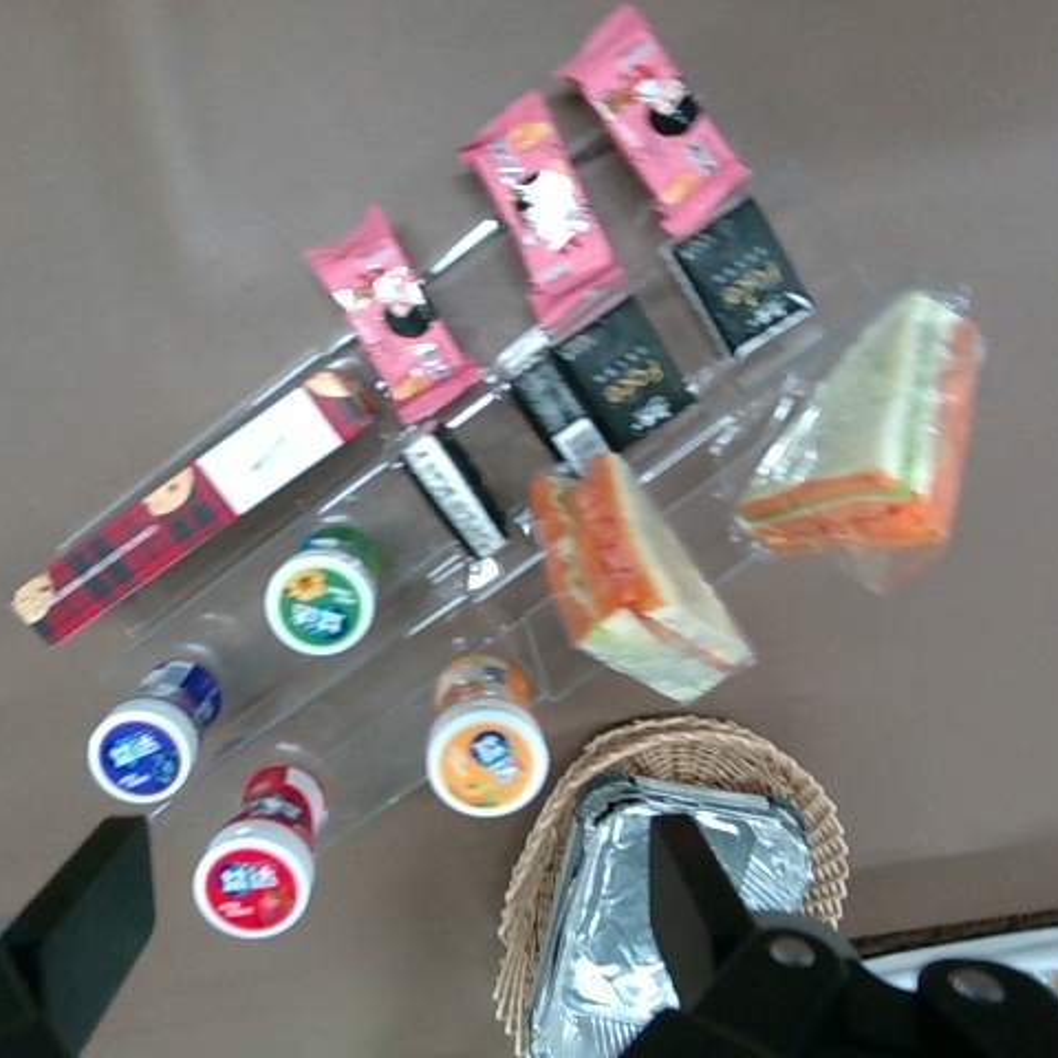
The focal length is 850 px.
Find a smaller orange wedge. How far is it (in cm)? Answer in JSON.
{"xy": [633, 578], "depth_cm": 36.0}
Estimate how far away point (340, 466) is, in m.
0.571
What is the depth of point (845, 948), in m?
0.101
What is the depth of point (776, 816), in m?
0.571
